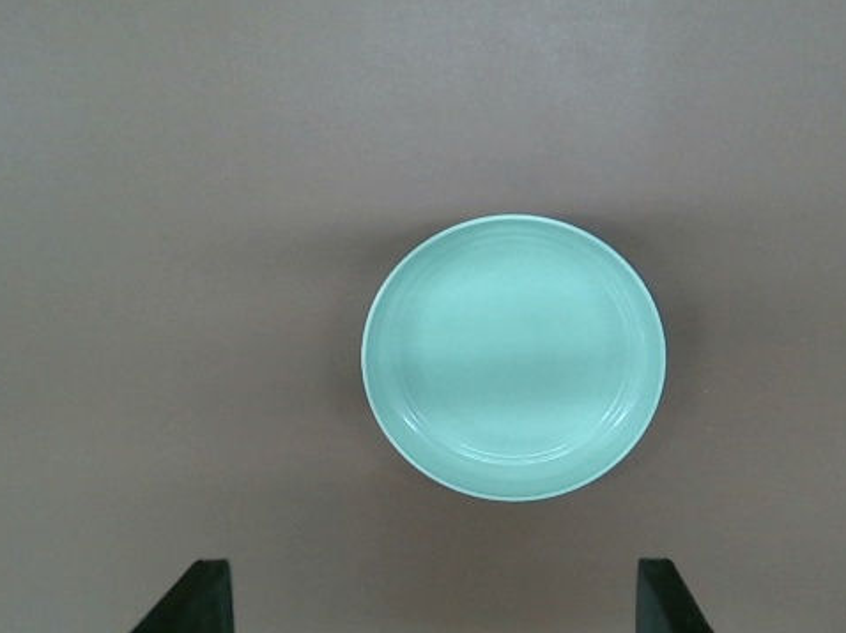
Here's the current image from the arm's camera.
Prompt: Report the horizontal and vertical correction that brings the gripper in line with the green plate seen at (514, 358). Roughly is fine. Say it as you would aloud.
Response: Right: thirty-three millimetres, then up: seven millimetres.

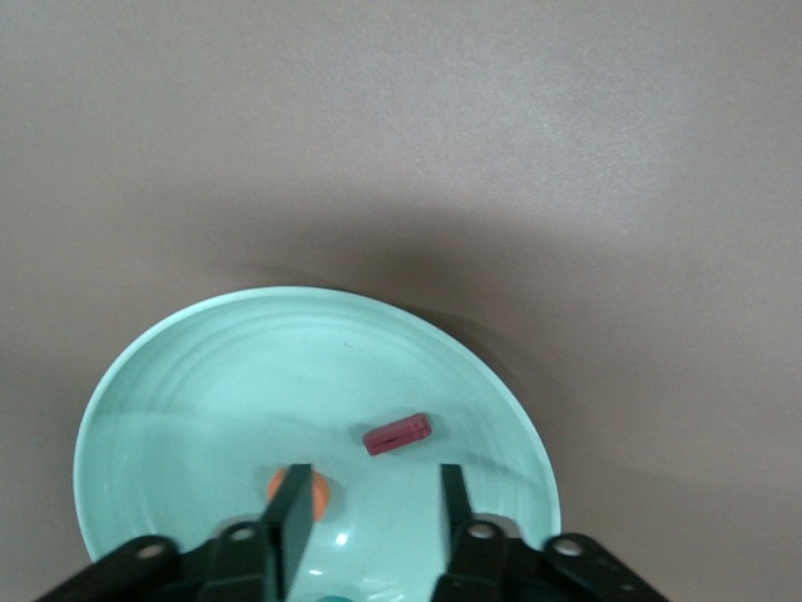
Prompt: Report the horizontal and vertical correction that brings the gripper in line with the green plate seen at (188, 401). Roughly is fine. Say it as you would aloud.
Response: Left: eighty-one millimetres, then up: eighteen millimetres.

